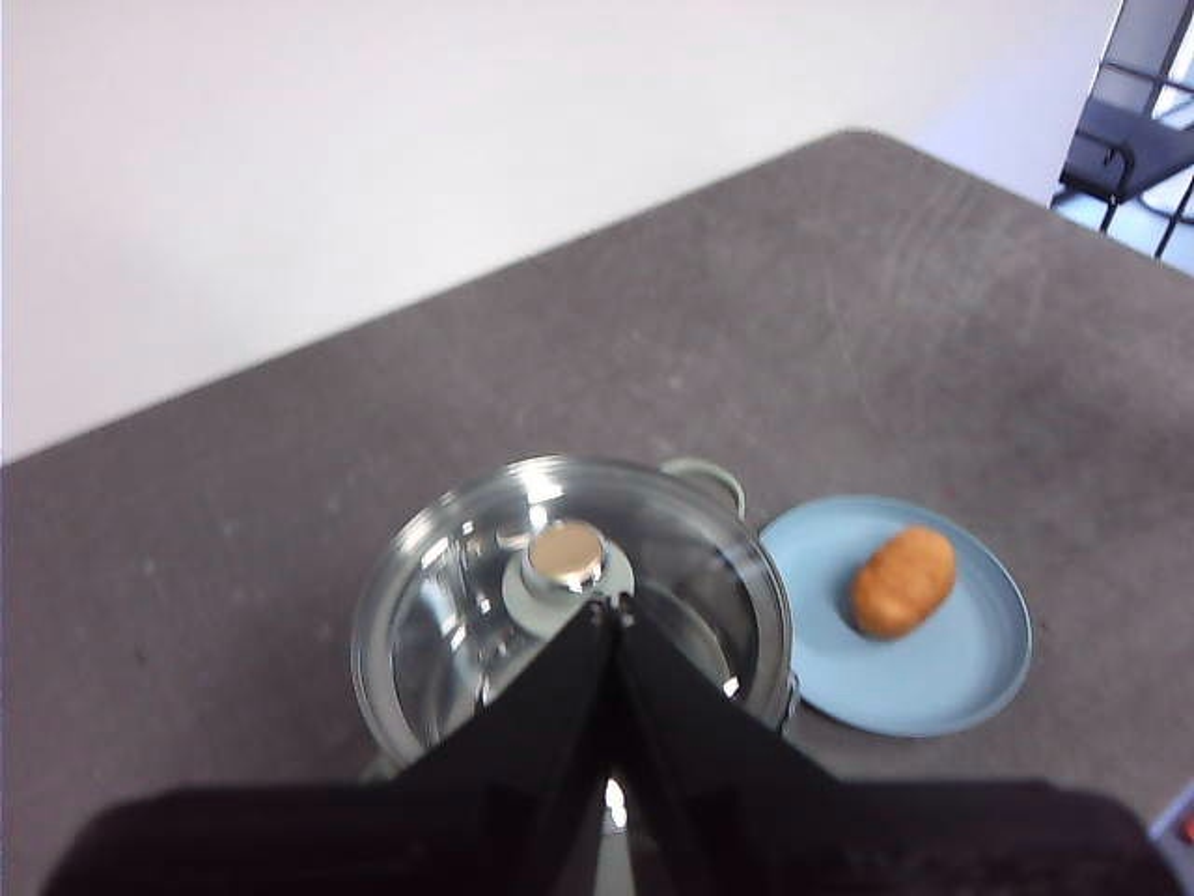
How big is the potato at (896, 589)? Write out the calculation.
True span: about 9.0 cm
Endpoints: (859, 628), (947, 539)
Apparent span = sqrt((947 - 859)^2 + (628 - 539)^2) = 125 px
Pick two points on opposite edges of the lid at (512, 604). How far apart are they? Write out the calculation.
True span: about 23.8 cm
Endpoints: (355, 621), (777, 578)
Apparent span = sqrt((777 - 355)^2 + (621 - 578)^2) = 424 px
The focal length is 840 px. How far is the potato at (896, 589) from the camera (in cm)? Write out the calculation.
Depth = focal length * true span / apparent span = 840 * 9.0 / 125 = 60.5 cm
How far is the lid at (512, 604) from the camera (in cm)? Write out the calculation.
Depth = focal length * true span / apparent span = 840 * 23.8 / 424 = 47.2 cm
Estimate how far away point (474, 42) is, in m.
0.795
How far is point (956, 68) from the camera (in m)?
1.306
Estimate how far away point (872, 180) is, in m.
1.081
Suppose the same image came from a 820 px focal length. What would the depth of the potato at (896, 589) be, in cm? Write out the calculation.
Depth = focal length * true span / apparent span = 820 * 9.0 / 125 = 59.0 cm
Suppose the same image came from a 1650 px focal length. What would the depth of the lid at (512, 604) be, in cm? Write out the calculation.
Depth = focal length * true span / apparent span = 1650 * 23.8 / 424 = 92.6 cm
